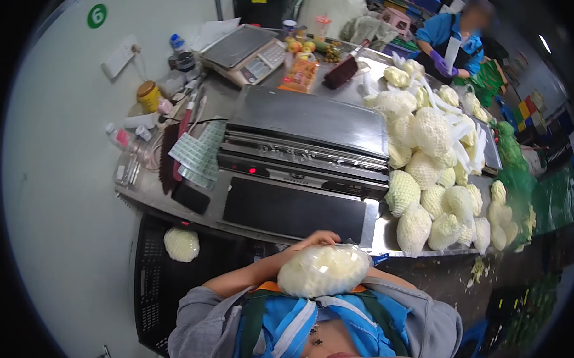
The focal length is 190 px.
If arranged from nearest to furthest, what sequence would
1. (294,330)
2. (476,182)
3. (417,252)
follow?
(294,330), (417,252), (476,182)

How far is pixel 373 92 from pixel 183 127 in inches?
34.73

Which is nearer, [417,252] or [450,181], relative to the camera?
[417,252]

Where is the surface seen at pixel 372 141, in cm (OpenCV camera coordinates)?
(26.5, -11.6, 55.3)

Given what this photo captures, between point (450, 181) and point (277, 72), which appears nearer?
point (450, 181)

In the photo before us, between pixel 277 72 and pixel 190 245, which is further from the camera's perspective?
pixel 277 72

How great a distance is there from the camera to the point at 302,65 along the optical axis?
32.01 inches

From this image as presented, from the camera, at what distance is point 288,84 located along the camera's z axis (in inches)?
30.14

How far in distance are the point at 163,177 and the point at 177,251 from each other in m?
0.304

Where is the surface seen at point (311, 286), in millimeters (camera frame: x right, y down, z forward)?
(34, 158, 251)

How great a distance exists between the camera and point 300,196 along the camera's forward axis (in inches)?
21.32

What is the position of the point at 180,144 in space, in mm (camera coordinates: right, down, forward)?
(-398, -125, 636)

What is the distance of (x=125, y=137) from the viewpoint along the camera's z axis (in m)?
0.592

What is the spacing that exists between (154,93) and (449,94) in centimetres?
166.3

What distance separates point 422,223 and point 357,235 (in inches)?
10.73

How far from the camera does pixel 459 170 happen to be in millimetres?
633

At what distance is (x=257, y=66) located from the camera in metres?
0.784

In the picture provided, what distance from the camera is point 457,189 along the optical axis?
0.552 metres

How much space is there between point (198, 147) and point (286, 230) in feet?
1.466

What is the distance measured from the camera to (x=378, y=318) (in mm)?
203

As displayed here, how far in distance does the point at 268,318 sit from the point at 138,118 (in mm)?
865

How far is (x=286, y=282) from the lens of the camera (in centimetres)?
27.5

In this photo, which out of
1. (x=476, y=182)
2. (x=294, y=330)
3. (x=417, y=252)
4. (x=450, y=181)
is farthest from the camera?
(x=476, y=182)
